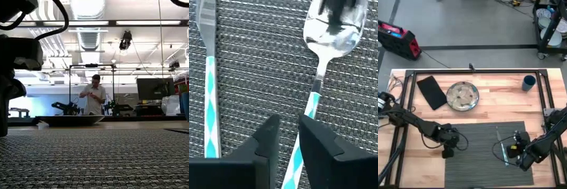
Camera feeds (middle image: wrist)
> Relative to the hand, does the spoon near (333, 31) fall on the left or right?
Right.
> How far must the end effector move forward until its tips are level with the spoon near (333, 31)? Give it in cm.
About 5.2 centimeters.
